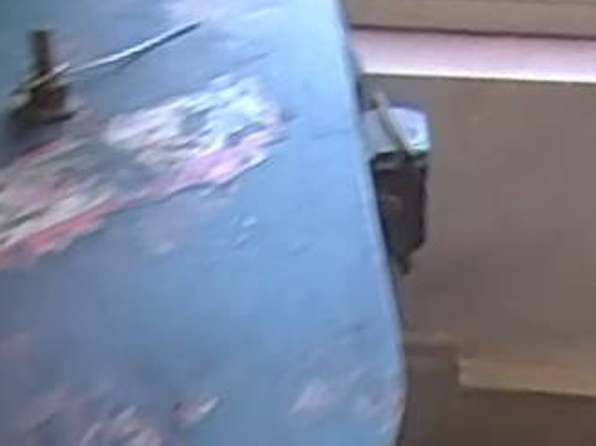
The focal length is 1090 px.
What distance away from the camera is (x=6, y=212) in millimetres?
395

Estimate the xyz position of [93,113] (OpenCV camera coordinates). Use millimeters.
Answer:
(-84, -45, 453)

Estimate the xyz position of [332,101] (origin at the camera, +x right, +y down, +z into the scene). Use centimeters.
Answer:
(1.5, -5.4, 47.5)

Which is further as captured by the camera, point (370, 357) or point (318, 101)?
point (318, 101)

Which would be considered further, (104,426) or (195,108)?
(195,108)

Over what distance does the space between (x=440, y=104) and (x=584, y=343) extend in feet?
1.061

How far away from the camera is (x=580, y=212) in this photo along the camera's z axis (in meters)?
1.093

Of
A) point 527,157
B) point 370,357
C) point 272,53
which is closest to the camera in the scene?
point 370,357

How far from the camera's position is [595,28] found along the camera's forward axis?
1.063 meters

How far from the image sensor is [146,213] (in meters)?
0.402

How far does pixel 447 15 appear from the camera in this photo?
1043 millimetres

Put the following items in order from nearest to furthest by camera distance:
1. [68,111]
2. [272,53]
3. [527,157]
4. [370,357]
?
[370,357] → [68,111] → [272,53] → [527,157]

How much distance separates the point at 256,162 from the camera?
0.437m

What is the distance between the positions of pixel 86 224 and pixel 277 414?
11.3cm

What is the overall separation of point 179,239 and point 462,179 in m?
0.698

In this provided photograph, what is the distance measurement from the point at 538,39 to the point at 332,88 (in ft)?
2.019

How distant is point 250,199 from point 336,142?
0.052 meters

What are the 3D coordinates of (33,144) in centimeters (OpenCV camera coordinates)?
(-10.4, -3.1, 43.3)

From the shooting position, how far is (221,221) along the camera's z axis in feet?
1.316

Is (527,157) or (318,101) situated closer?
(318,101)

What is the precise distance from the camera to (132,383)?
1.079 ft

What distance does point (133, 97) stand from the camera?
1.534ft

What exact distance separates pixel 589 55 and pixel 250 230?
2.346 feet
